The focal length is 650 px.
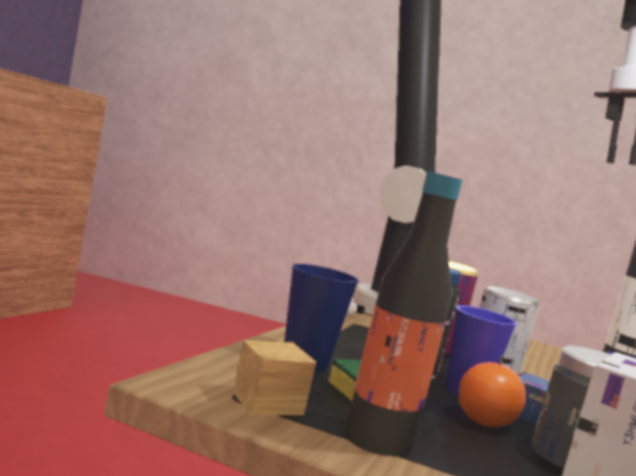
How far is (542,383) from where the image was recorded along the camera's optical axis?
0.682 m

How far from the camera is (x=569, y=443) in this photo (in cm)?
54.6

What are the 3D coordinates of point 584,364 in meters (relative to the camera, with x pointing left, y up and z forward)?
(-0.234, -0.111, 0.545)

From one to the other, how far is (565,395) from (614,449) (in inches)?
3.99

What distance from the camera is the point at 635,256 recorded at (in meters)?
0.986

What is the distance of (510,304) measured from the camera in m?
0.787

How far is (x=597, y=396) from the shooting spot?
1.514ft

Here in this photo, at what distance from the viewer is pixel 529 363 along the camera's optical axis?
93.3cm

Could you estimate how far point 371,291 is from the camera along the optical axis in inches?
40.66

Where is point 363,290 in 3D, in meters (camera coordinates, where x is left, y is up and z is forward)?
(-0.074, -0.085, 1.033)

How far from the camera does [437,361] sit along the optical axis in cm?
70.1

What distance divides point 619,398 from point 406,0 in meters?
0.743
